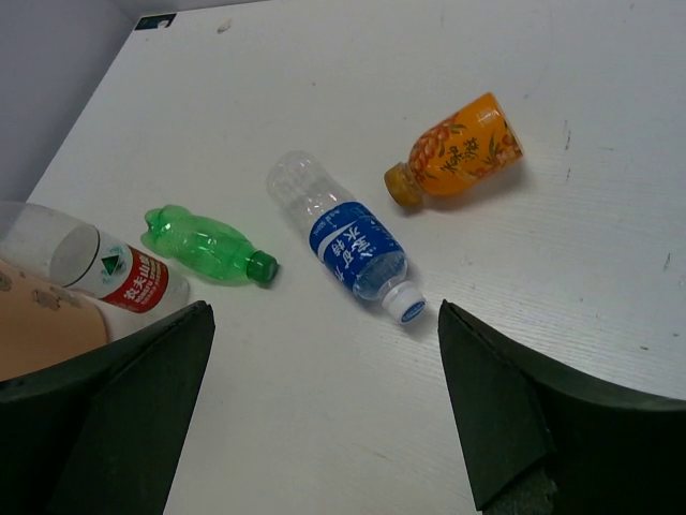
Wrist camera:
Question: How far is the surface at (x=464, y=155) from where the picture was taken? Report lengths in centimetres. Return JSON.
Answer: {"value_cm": 34.8}

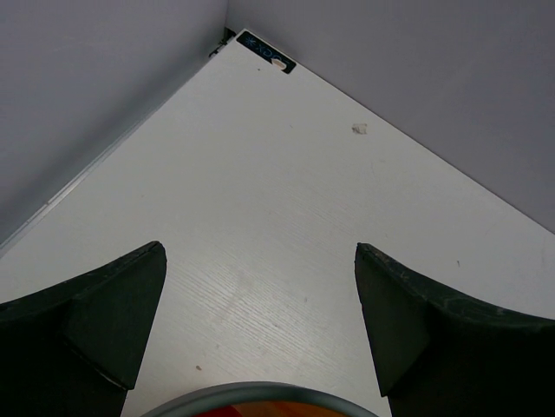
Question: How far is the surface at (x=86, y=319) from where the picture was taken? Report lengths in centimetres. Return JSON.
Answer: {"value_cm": 8.6}

